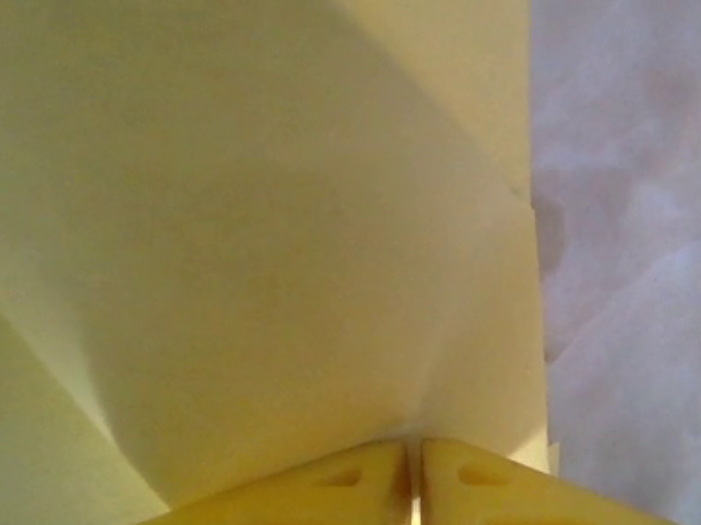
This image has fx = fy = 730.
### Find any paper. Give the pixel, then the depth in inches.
x=194, y=129, 2.7 in

